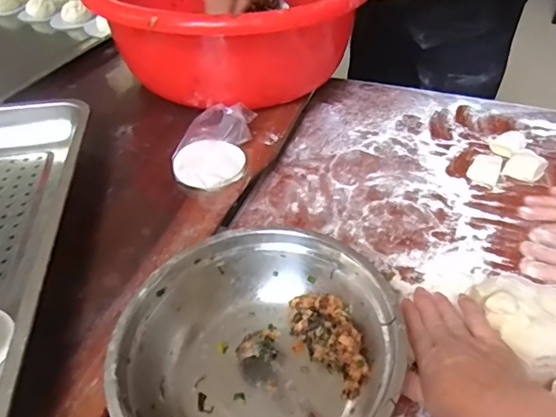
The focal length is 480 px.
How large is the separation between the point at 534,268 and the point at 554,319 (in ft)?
0.290

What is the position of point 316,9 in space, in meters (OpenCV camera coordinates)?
(0.048, -0.250, 0.582)

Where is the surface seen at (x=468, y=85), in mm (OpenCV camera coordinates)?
(339, -220, 812)

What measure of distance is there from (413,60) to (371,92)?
0.486 feet

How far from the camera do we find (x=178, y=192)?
58.7cm

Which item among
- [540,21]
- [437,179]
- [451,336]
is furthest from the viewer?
[540,21]

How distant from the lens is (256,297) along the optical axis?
506 mm

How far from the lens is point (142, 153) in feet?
2.126

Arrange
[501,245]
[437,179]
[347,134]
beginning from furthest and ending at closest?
[347,134] > [437,179] > [501,245]

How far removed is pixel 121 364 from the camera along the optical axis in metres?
0.408

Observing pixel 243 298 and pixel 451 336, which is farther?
pixel 243 298

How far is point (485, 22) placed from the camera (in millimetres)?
745

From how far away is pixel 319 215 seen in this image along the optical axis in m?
0.598

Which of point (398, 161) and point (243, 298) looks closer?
point (243, 298)

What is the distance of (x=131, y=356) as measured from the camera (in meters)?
0.421

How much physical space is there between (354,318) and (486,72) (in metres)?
0.564

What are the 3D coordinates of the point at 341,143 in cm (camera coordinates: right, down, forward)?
(9.5, -9.7, 69.7)

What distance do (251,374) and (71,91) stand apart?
55.9cm

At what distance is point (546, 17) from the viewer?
2257 millimetres

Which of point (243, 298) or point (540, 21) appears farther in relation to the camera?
point (540, 21)

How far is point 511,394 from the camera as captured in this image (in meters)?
0.335

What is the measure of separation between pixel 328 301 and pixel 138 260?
7.94 inches

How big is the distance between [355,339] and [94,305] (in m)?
0.251
